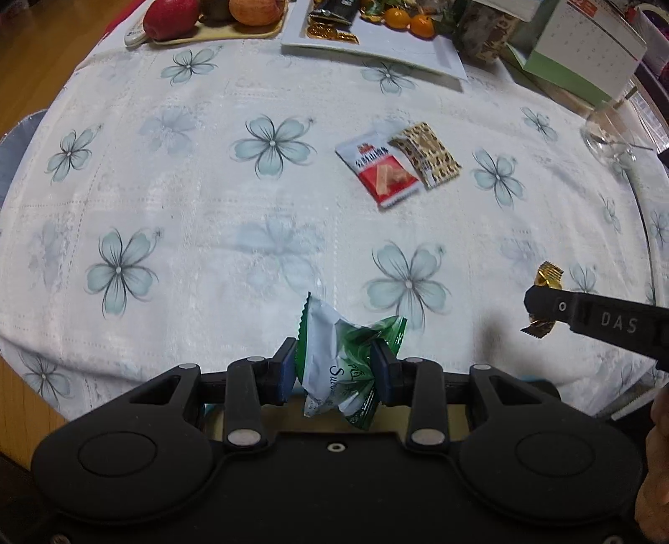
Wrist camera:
How far off is the spot at pixel (388, 287) from whoever took this picture?
Answer:
~10.1 inches
Which one is closer up, the spot at pixel (514, 94) or the spot at pixel (316, 259)?
Answer:
The spot at pixel (316, 259)
Distance of the spot at pixel (429, 32) from the lens?
Answer:
~14.1 inches
I want the one farther from the camera, the spot at pixel (135, 219) or the spot at pixel (287, 14).
Answer:
The spot at pixel (287, 14)
